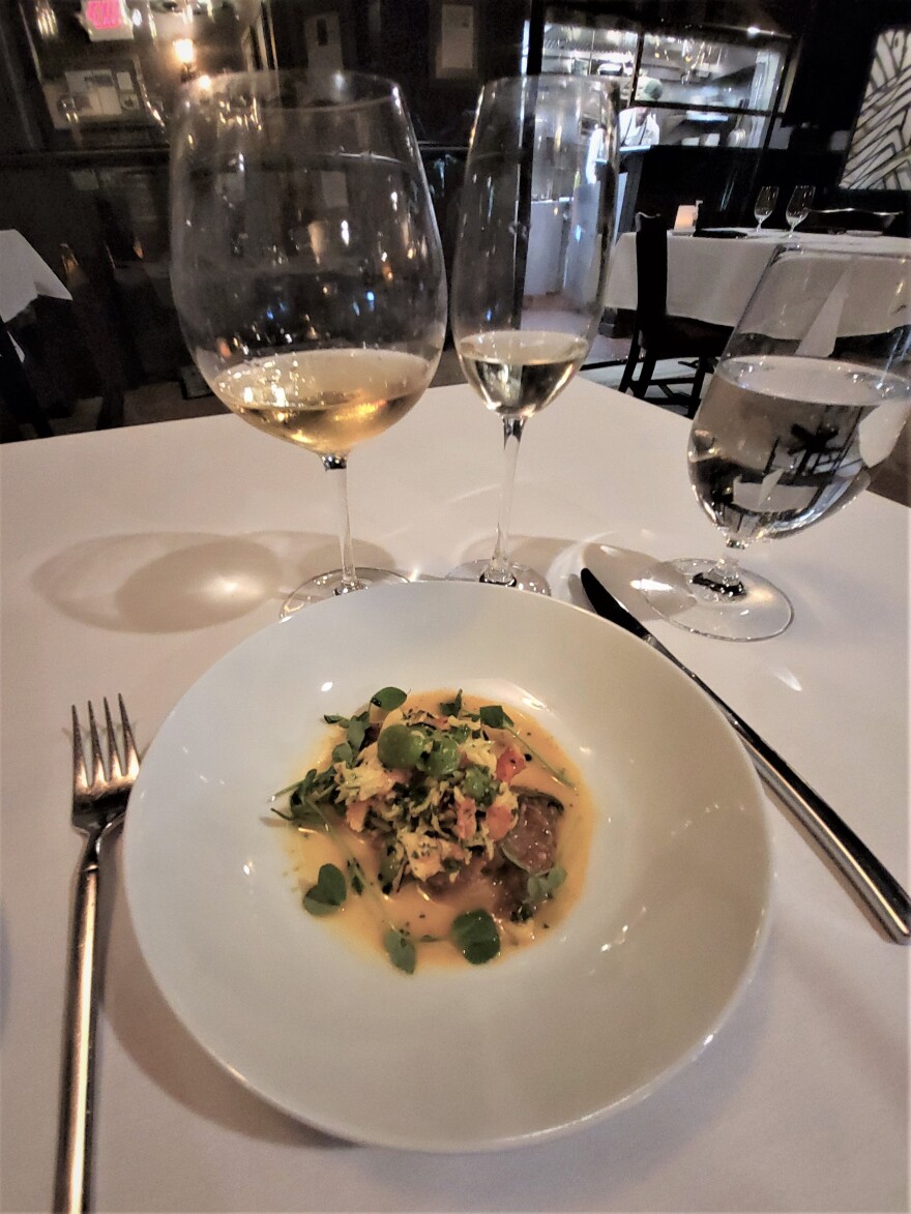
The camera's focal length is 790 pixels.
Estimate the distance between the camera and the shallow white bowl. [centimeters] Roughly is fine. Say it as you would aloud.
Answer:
Thirty-six centimetres.
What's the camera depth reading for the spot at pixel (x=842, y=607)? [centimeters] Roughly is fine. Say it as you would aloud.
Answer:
Sixty-three centimetres.
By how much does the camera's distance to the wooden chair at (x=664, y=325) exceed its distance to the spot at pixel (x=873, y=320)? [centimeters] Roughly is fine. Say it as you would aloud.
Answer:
One hundred ninety-seven centimetres.
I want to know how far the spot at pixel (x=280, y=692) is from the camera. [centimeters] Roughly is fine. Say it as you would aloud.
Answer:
Fifty centimetres.
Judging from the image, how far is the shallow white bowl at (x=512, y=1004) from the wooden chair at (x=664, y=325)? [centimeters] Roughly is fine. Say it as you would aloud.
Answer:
Two hundred fifty centimetres.
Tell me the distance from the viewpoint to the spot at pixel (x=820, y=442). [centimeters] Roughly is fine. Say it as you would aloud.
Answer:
Fifty-seven centimetres.
